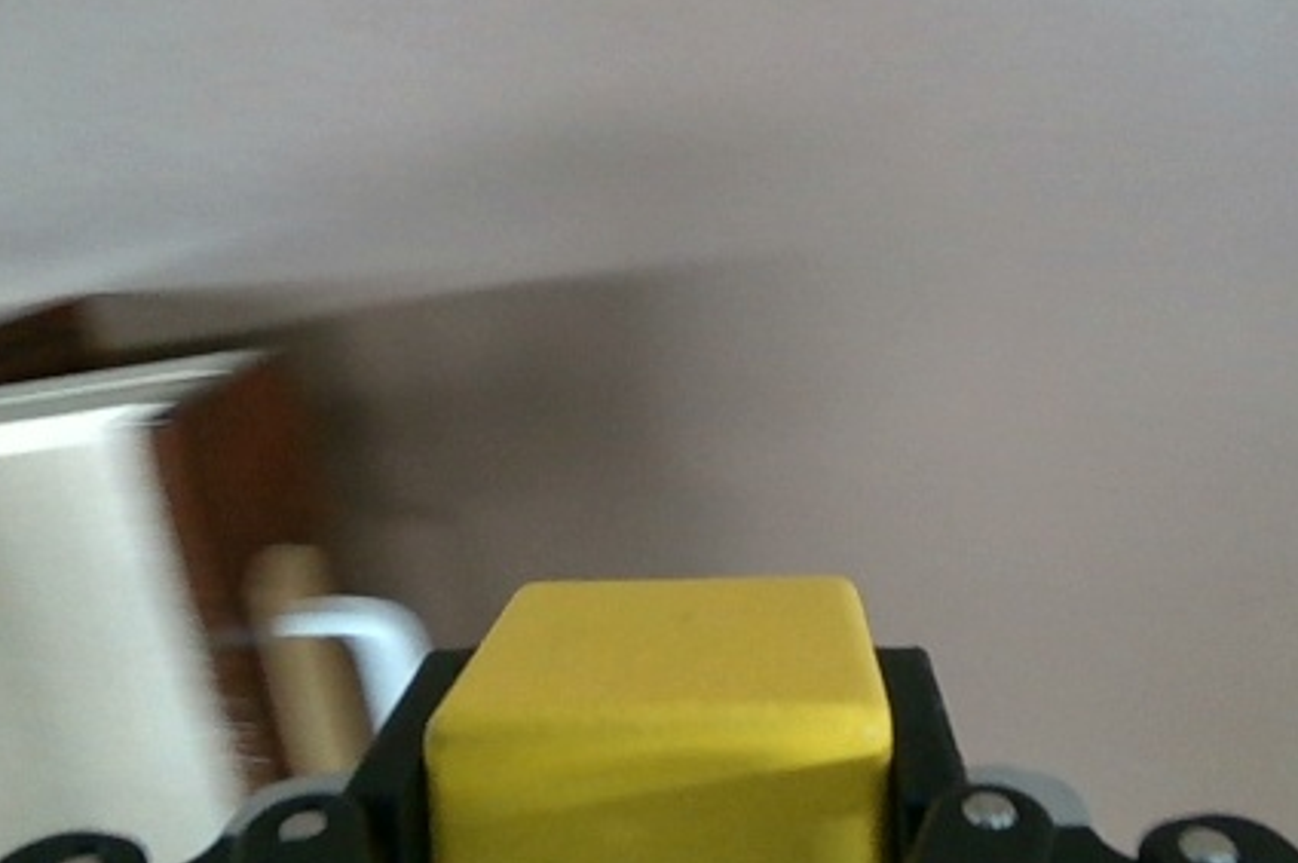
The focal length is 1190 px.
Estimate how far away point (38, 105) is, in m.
0.51
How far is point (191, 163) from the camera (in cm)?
50.3
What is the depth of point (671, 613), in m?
0.15
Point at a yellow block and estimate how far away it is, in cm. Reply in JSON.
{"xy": [656, 751], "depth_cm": 12.2}
